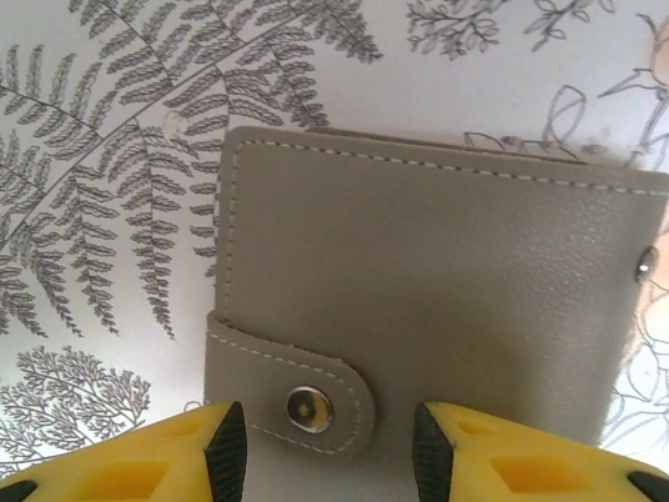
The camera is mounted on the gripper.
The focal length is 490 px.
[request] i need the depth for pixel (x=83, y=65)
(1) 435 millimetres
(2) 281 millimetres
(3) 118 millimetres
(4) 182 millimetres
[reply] 3
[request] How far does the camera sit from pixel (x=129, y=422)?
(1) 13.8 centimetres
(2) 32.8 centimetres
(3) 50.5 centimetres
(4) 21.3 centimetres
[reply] 1
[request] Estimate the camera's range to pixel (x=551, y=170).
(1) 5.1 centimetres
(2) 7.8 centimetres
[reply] 2
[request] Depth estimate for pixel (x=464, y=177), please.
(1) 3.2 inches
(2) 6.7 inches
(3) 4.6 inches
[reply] 1
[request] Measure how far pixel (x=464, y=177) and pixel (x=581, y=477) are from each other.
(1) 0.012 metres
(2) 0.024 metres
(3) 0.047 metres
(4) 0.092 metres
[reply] 3
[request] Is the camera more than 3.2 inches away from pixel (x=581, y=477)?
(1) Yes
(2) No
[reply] 2
